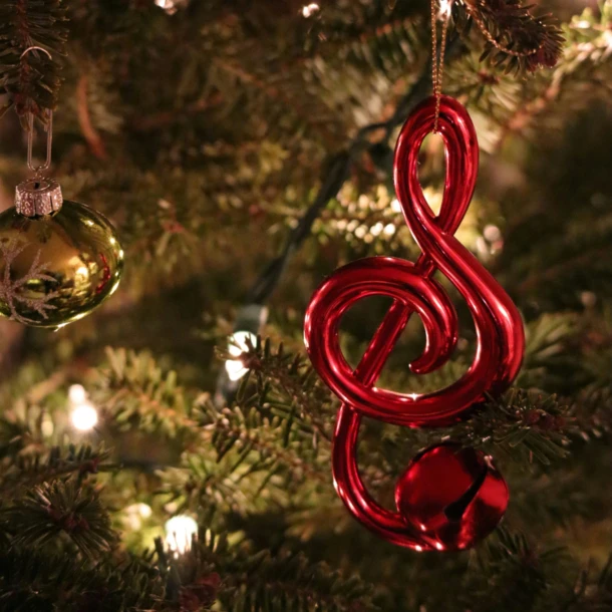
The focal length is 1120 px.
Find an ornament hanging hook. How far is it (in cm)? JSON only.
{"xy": [47, 127], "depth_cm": 32.1}
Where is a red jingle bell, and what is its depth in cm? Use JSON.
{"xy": [451, 496], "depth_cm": 31.9}
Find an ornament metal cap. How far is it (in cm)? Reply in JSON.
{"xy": [38, 197], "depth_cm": 31.7}
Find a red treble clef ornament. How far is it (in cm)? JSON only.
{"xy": [436, 474], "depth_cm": 32.1}
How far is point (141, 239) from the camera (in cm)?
42.4
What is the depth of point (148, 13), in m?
0.394
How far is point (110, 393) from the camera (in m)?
0.407
